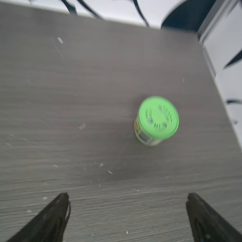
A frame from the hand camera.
The lateral shift required before the jaws line up with the green-lidded jar located at [157, 119] is 1.7 inches to the right.
The approach depth from the fingertips to the green-lidded jar located at [157, 119] is about 5.7 inches.
